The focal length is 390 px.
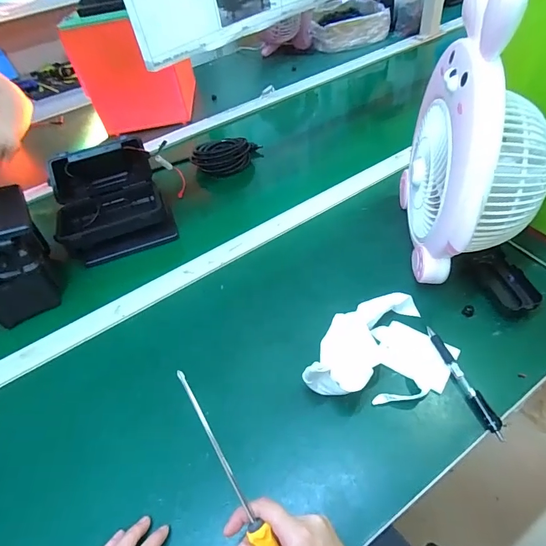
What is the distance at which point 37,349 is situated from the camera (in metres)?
0.552

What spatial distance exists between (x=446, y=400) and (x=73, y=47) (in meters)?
0.958

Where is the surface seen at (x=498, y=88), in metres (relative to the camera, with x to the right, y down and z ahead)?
(0.225, -0.184, 0.384)

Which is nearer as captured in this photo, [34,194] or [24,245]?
[24,245]

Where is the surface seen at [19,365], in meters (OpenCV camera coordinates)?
(-0.349, 0.127, 0.530)

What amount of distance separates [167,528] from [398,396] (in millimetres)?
276

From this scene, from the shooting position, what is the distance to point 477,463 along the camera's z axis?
971 millimetres

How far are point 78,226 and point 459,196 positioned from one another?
612 mm

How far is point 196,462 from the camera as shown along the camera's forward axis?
41.8 centimetres

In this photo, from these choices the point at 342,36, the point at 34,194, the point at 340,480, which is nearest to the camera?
the point at 340,480

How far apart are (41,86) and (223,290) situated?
2.098 m

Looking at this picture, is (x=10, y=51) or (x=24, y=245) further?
(x=10, y=51)

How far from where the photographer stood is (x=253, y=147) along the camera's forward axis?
844 mm

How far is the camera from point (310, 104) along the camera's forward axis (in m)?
1.315

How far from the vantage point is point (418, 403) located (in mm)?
439

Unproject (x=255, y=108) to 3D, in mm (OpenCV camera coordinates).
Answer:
(-44, -415, 973)

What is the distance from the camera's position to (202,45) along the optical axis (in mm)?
461

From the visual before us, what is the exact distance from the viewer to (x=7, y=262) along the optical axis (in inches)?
19.69

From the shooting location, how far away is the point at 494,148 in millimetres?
390

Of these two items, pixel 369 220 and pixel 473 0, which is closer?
pixel 473 0

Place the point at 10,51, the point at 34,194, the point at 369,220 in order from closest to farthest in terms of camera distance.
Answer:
the point at 369,220 → the point at 34,194 → the point at 10,51

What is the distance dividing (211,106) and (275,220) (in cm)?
76.3
